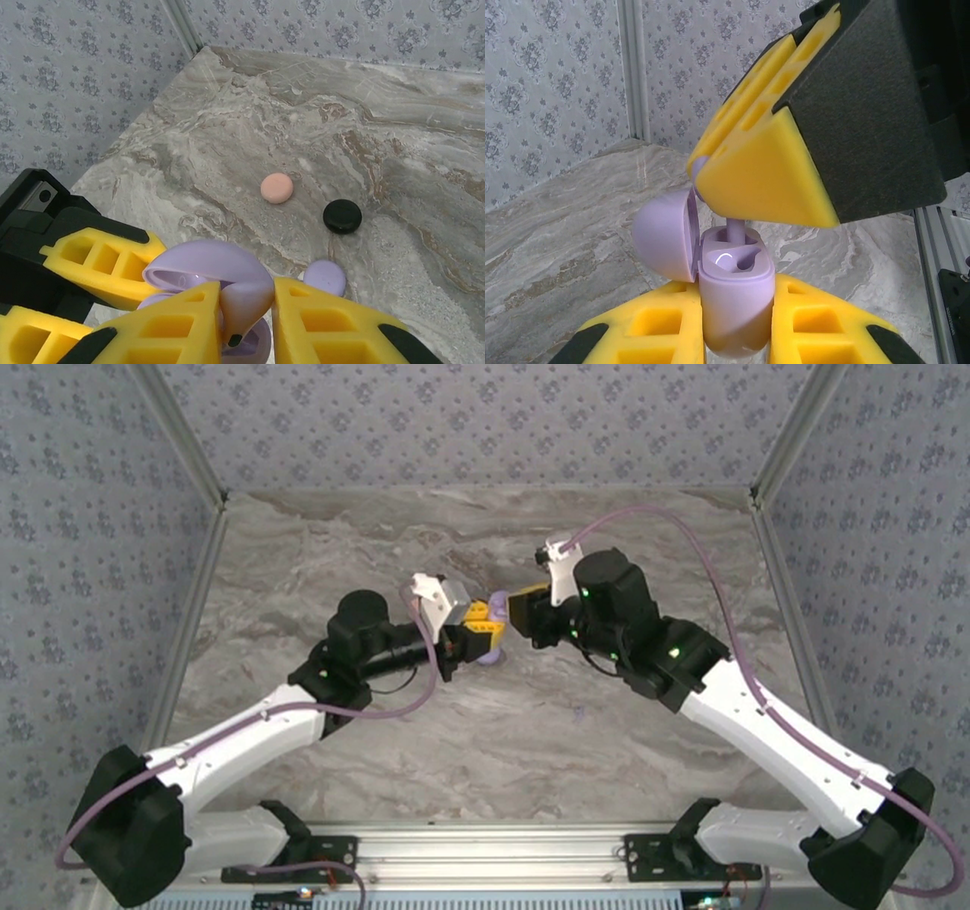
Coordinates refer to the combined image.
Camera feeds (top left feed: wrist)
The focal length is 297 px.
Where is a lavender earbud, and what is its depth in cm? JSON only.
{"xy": [246, 315], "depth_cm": 8.5}
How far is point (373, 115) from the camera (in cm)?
48.4
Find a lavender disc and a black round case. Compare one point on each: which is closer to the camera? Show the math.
Lavender disc: at (324, 277), depth ≈ 35.0 cm
Black round case: at (342, 216), depth ≈ 38.6 cm
Depths: 35.0 < 38.6
Closer to the camera: lavender disc
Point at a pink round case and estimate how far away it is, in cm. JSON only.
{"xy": [276, 187], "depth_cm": 44.4}
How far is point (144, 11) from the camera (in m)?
0.700
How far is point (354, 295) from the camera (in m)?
0.346
